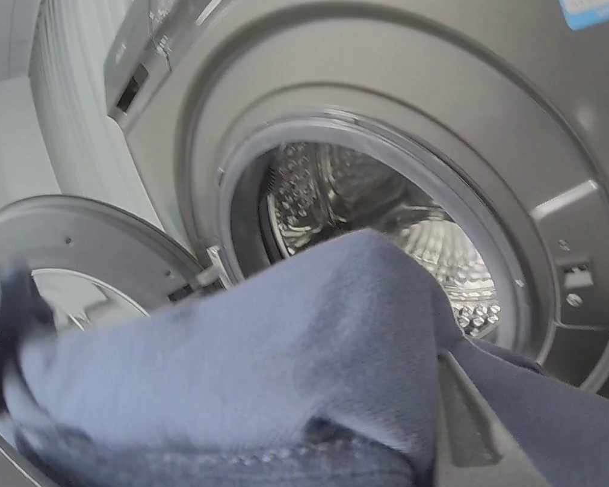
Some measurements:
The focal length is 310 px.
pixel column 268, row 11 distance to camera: 18 centimetres
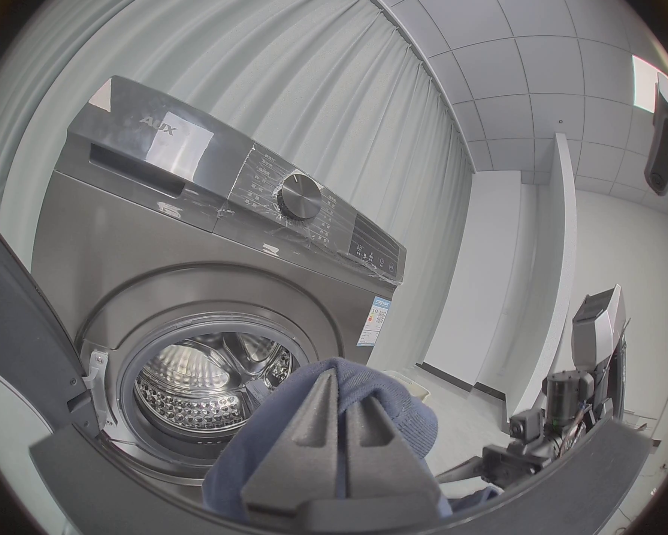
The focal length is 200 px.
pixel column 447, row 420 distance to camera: 107 centimetres
